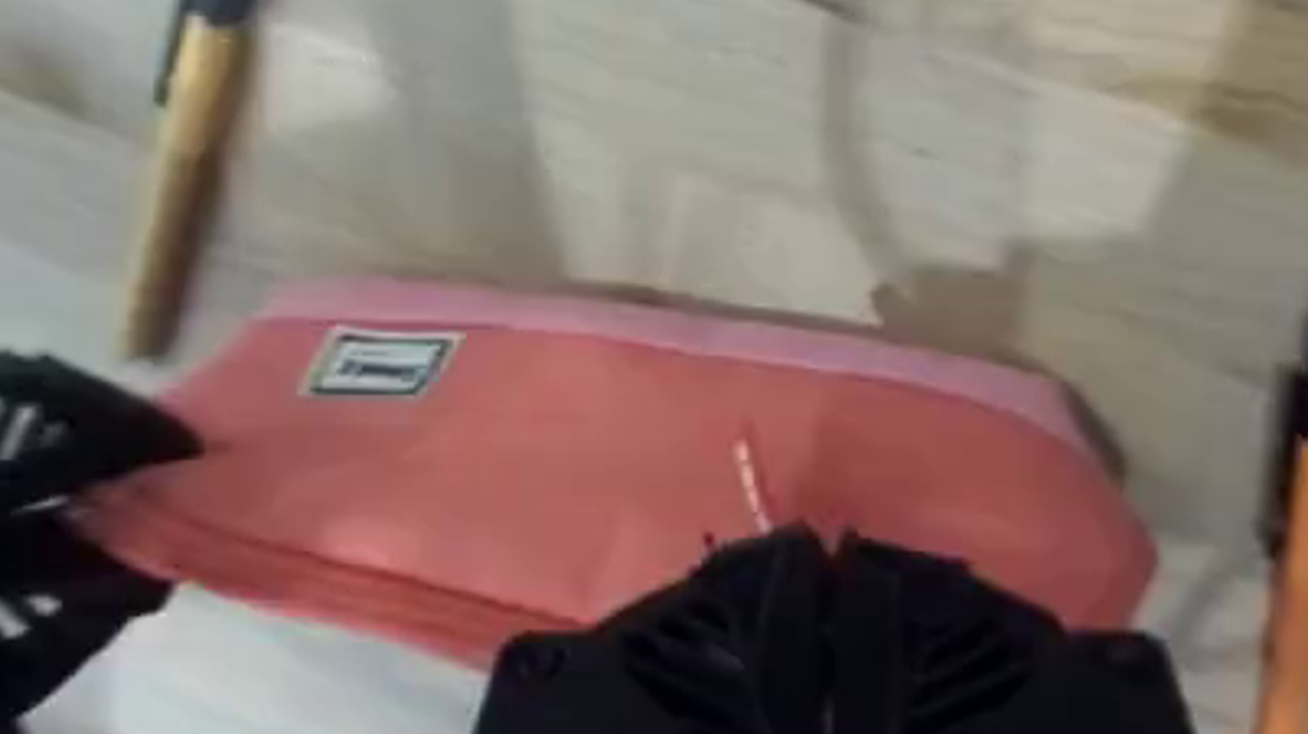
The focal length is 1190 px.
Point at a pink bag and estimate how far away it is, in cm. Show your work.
Location: (490, 451)
Edges: (207, 450), (1145, 541)
Size in the image = √((1145 - 207)² + (541 - 450)²) = 942 px
True size ≈ 19.9 cm
Distance = focal length · true size / size in the image = 1190 · 19.9 / 942 = 25.1 cm
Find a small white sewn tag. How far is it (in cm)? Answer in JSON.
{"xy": [373, 363], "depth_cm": 27.4}
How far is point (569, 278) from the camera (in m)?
0.293
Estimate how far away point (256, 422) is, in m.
0.265
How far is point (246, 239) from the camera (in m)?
0.316
